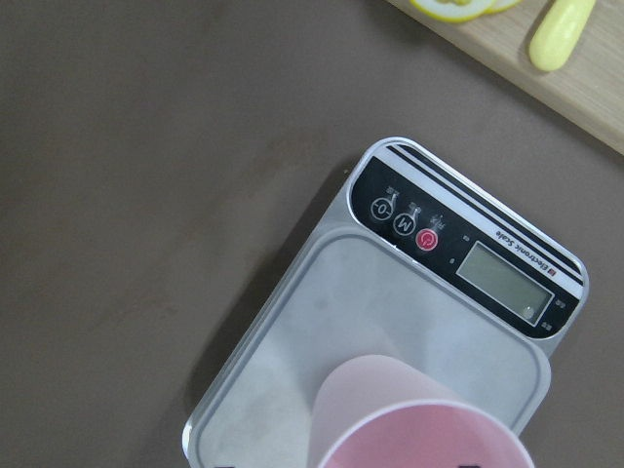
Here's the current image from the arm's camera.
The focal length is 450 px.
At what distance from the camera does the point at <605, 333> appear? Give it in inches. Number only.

10.9

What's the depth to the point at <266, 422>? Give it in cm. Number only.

22.2

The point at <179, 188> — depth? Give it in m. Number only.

0.248

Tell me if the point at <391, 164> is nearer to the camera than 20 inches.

yes

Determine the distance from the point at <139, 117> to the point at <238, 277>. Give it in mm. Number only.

101

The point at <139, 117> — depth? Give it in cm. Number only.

24.4

